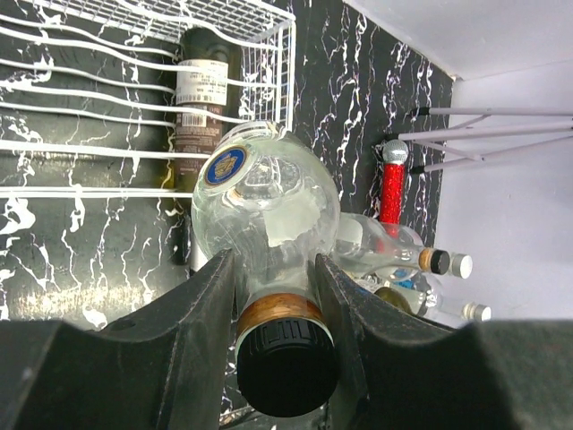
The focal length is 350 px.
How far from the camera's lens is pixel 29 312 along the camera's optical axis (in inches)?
14.40

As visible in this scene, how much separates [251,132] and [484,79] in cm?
91.4

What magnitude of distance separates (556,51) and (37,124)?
0.950 metres

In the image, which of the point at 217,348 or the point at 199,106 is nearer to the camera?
the point at 217,348

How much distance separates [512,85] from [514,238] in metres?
0.364

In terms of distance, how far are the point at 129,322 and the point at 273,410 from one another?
2.29 inches

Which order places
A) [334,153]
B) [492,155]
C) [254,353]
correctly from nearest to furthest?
[254,353], [334,153], [492,155]

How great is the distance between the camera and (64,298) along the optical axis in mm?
385

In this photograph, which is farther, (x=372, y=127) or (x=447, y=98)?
(x=447, y=98)

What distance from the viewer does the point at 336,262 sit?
47.7 cm

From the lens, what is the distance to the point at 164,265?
17.89 inches

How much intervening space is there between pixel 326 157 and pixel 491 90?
1.777ft

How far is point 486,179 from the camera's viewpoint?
844 millimetres

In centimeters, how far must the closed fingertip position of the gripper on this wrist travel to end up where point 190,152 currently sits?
27.6

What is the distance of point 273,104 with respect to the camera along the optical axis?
21.16 inches

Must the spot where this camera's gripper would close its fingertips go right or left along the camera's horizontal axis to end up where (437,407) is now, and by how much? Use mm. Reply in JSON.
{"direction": "right", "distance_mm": 21}

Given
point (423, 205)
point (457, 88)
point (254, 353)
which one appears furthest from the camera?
point (457, 88)

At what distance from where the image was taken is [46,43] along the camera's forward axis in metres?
0.352

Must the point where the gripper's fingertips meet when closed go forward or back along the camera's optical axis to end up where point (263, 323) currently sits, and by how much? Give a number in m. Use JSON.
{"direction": "back", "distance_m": 0.039}

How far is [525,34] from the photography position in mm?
682

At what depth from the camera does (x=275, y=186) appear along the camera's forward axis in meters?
0.164

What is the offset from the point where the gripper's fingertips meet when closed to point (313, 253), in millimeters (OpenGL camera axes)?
(17, 2, -9)

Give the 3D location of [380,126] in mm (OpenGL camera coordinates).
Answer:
(207, 186, -715)

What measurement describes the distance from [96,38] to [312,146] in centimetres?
34.6

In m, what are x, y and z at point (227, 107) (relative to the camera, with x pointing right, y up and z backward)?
(-0.059, 0.124, -0.395)

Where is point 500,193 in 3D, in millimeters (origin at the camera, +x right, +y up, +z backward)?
(520, 56, -817)
